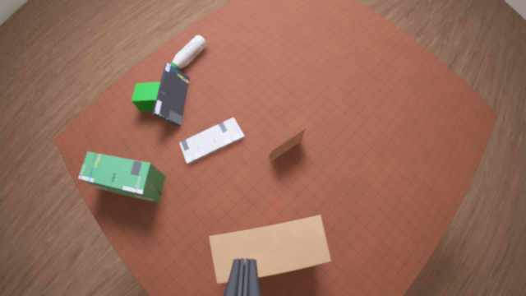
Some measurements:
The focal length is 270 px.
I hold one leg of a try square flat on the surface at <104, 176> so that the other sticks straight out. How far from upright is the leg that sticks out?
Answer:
0 degrees
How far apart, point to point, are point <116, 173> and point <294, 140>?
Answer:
38.3 centimeters
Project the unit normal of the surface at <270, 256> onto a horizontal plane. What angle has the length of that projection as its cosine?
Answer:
90 degrees
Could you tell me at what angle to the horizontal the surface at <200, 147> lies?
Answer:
11 degrees
